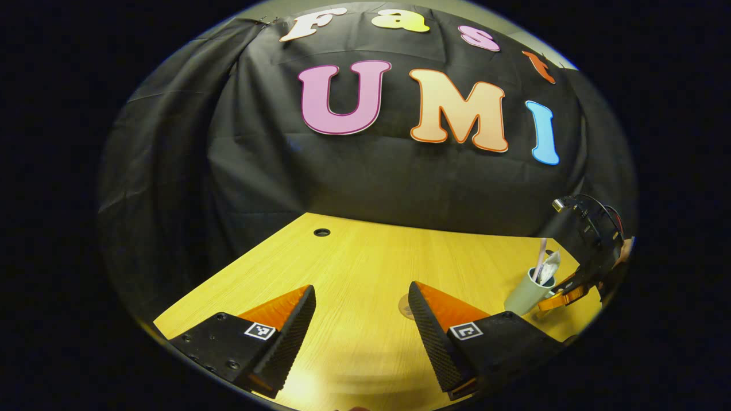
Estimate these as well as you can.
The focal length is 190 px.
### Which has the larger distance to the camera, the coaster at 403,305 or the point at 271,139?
The farther one is the point at 271,139.

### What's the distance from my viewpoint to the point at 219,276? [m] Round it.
I'd say 0.27 m.

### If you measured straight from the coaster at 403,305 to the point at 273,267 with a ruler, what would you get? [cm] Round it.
Roughly 28 cm in a straight line.

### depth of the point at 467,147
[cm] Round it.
Roughly 49 cm.

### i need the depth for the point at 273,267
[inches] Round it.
It's 14 in away.

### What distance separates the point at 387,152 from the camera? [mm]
The point at 387,152 sits about 526 mm away.

